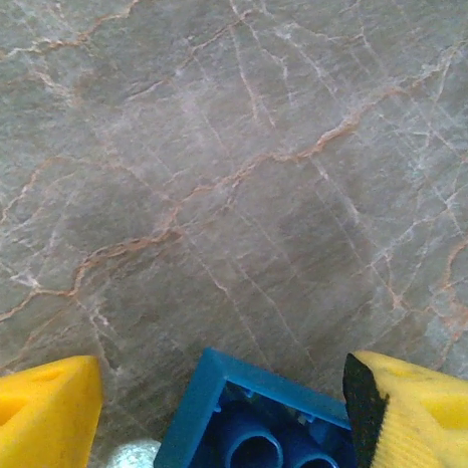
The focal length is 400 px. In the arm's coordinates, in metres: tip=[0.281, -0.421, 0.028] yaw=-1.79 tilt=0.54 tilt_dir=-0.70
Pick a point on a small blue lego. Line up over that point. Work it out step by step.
Small blue lego: pixel (242, 417)
Going straight down, the gripper lands at: (219, 374)
Offset right in the picture: about 0.004 m
Offset up in the picture: about -0.010 m
Picture right, in the arm's axes = (cos(yaw), sin(yaw)) = (cos(-1.79), sin(-1.79)) = (-0.217, -0.976)
Picture up, in the arm's axes = (-sin(yaw), cos(yaw)) = (0.976, -0.217)
Move = offset right * picture right + offset up * picture up = 0.004 * (-0.217, -0.976) + (-0.010) * (0.976, -0.217) = (-0.011, -0.002) m
Goal = tip + move = (0.281, -0.421) + (-0.011, -0.002) = (0.270, -0.423) m
Length of the move = sqrt((-0.011)^2 + (-0.002)^2) = 0.011 m
Lined up before the move (within 0.02 m)? 0.011 < 0.02, so yes
